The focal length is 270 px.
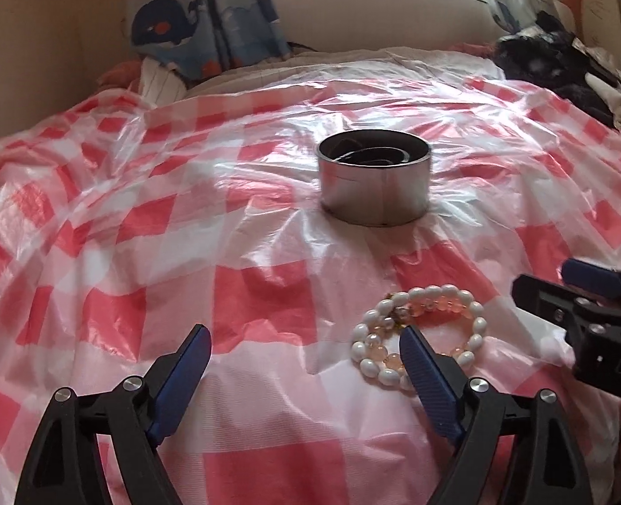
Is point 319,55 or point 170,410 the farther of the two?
point 319,55

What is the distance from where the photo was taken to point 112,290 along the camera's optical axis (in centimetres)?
16.4

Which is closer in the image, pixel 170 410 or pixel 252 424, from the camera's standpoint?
pixel 170 410

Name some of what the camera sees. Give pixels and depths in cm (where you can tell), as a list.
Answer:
- pale peach bead bracelet (439,306)
- red-and-white checked plastic sheet (262,295): 15.0 cm
- round silver tin (373,189): 18.5 cm
- white bead bracelet (416,302)

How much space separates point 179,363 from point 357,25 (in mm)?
1206

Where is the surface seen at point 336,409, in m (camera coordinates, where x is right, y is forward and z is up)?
(0.011, 0.102, -0.066)

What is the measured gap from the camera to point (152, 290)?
0.521 feet

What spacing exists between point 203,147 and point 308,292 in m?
0.281

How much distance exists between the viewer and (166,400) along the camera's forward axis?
0.219 feet

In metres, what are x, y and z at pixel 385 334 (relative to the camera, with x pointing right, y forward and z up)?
(0.038, 0.131, -0.041)

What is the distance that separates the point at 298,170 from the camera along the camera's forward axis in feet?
0.855

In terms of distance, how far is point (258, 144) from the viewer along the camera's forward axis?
316 millimetres

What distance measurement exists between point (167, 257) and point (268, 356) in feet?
0.356

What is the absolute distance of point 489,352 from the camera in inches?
4.46

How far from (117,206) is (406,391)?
0.303 metres

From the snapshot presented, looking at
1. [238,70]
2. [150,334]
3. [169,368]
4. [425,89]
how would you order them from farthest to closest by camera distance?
[238,70] > [425,89] > [150,334] > [169,368]

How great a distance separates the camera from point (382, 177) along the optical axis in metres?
0.179

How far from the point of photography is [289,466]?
78 millimetres
